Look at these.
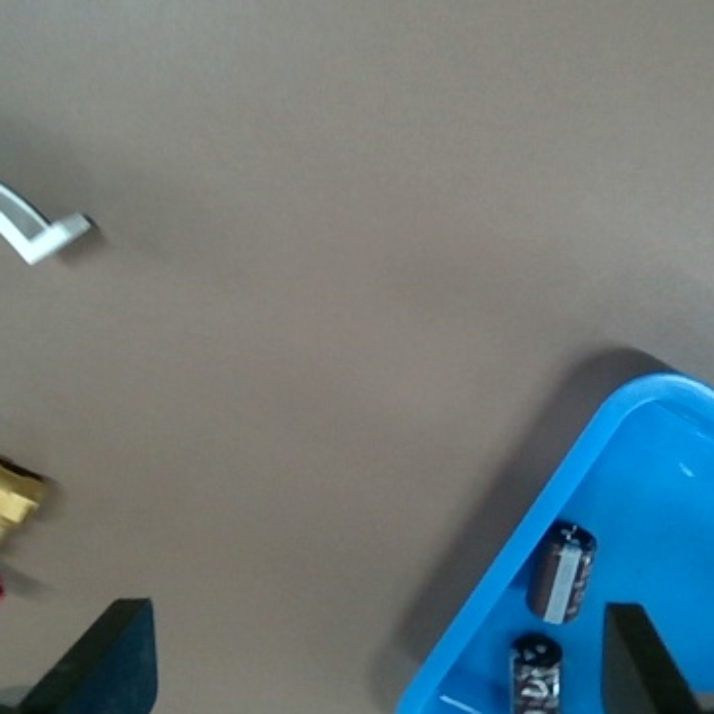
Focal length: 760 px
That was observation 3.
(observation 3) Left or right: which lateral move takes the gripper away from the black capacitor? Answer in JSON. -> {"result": "left"}
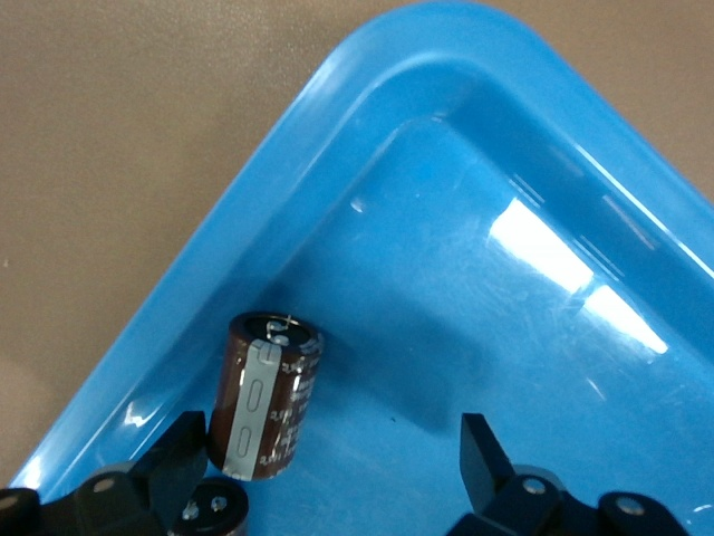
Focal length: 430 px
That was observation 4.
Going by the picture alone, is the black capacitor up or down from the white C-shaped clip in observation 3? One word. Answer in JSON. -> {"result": "down"}
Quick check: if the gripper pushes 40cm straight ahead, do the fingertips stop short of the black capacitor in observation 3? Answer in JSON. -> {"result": false}
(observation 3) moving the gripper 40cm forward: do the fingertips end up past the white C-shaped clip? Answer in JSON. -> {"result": true}
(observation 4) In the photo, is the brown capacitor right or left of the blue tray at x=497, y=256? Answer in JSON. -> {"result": "left"}
